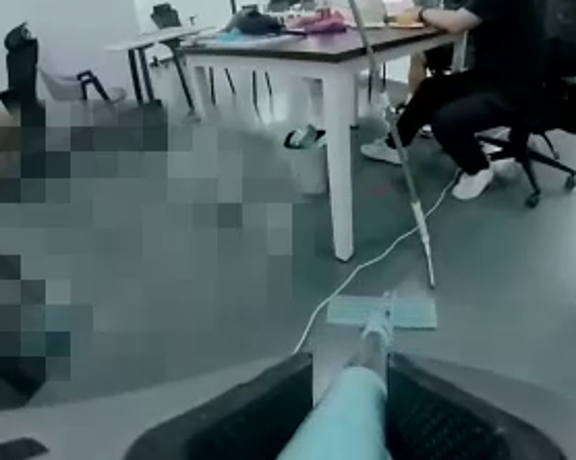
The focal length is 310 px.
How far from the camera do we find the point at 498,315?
2.609ft

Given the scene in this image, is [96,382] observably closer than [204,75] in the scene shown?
Yes

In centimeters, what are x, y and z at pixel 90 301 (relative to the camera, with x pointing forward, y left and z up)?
(113.6, 75.2, -27.3)

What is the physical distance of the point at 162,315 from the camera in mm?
1045

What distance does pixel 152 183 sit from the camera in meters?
1.738

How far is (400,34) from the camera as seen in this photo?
2.752 feet

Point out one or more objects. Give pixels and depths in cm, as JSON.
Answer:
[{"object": "seated person", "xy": [498, 50], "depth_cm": 89.1}]

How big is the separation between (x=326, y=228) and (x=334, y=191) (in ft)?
1.098

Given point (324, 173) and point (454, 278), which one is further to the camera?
point (324, 173)

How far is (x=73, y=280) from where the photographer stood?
4.062 feet

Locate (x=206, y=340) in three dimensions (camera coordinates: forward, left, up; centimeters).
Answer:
(94.6, 25.2, -33.3)

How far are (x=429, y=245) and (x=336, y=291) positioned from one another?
0.392 metres

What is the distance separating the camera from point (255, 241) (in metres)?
1.253

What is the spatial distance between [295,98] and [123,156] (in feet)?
4.689

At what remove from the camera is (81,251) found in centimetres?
137.2

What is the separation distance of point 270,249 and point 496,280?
816 millimetres

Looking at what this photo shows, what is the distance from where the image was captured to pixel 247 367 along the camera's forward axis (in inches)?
33.64
